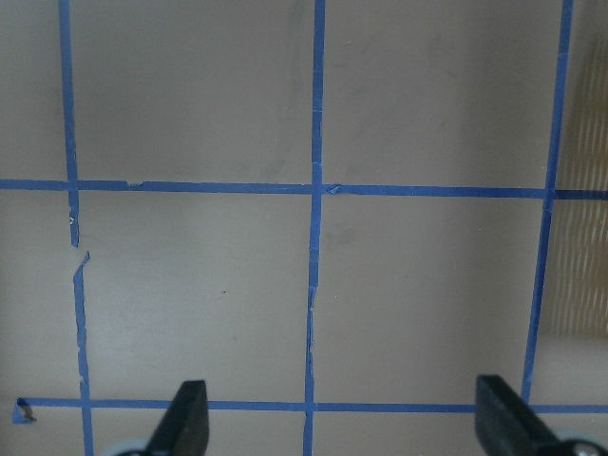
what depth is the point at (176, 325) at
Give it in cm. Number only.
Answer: 46.9
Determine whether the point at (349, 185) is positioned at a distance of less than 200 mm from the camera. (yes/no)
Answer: No
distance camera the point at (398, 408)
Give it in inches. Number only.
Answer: 19.2
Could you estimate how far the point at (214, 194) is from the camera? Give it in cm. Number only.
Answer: 44.7
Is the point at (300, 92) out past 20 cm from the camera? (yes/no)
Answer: Yes
